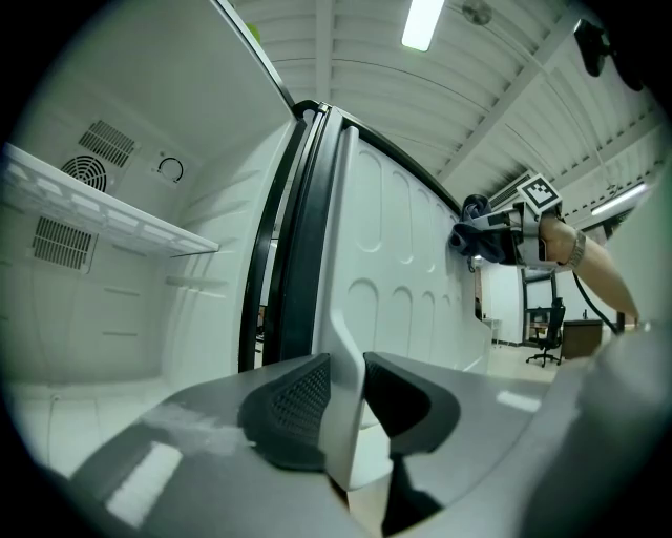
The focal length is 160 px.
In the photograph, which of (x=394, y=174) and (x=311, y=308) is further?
(x=394, y=174)

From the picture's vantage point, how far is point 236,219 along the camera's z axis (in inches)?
5.28

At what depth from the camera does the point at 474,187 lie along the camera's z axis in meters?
1.892

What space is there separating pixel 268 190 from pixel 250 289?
100mm

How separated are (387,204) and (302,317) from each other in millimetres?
169

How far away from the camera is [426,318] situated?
0.640ft

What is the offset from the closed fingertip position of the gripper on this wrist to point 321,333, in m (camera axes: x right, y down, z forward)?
(-0.024, -0.006, 0.011)

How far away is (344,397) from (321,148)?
0.226m

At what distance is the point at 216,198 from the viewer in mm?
155

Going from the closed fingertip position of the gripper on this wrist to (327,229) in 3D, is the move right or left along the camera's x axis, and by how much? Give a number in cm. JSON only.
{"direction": "left", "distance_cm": 2.1}

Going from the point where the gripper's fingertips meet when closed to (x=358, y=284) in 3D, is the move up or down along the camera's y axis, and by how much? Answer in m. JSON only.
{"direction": "up", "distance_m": 0.043}

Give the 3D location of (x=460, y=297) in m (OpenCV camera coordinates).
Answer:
(0.220, 0.046, 0.254)

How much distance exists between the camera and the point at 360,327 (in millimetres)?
150

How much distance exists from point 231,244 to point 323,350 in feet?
0.411

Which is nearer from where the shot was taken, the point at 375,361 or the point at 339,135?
the point at 375,361

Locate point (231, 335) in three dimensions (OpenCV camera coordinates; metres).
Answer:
(-0.092, 0.052, 0.112)

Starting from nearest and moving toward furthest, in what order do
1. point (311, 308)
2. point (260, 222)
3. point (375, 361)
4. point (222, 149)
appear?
point (375, 361) → point (311, 308) → point (260, 222) → point (222, 149)

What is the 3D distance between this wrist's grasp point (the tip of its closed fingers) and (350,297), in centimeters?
4.8

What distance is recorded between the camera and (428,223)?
0.755 feet

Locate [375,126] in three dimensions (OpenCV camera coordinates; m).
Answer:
(0.386, -1.699, 1.432)

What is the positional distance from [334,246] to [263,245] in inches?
2.71

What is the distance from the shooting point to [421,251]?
207 millimetres

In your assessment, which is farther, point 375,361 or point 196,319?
point 196,319

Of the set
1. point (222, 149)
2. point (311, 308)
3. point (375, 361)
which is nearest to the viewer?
point (375, 361)

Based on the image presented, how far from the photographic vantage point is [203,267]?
133 mm

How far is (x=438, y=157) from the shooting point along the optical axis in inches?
64.83

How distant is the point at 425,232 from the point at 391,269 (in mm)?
101
